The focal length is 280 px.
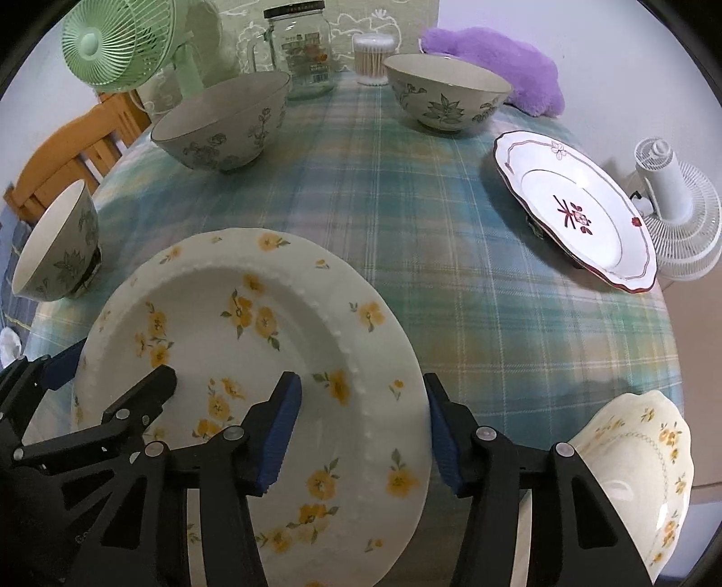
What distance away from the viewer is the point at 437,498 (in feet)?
0.352

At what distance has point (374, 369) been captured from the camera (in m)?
0.104

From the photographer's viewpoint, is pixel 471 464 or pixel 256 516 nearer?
pixel 471 464

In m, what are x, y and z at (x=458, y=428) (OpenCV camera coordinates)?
(0.032, 0.038, 0.080)

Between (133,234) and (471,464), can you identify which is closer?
(471,464)

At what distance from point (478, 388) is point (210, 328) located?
0.473 feet

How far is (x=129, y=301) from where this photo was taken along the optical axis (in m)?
0.120

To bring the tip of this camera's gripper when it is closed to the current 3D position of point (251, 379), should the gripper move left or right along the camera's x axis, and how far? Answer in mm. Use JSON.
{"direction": "left", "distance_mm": 55}

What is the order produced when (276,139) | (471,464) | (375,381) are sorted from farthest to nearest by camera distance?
(276,139), (375,381), (471,464)

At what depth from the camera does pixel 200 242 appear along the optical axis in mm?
136

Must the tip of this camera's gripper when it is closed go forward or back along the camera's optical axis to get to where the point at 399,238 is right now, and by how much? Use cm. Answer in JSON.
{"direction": "forward", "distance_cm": 4.1}

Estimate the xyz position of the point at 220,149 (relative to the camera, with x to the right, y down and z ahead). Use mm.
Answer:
(-100, -115, 158)

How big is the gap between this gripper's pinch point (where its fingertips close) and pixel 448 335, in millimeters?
54

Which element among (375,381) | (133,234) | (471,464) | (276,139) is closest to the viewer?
(471,464)

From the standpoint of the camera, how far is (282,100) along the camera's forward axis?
16.2 cm

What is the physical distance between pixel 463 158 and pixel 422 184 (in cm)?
6.2

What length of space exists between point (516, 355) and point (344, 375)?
0.097m

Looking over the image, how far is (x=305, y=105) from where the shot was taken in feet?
0.862

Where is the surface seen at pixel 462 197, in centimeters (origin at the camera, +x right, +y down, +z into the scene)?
(7.7, -8.4, 18.6)

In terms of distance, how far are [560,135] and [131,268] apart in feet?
1.693

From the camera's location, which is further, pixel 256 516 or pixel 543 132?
pixel 543 132

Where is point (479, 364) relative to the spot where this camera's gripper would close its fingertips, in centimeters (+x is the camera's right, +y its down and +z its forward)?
(6.3, -0.7, 0.6)

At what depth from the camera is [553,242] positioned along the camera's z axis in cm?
16.9

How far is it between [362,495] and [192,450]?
61 mm

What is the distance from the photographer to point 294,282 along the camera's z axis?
12.1cm

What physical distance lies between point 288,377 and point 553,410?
14.1cm

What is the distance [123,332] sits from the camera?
0.386 feet
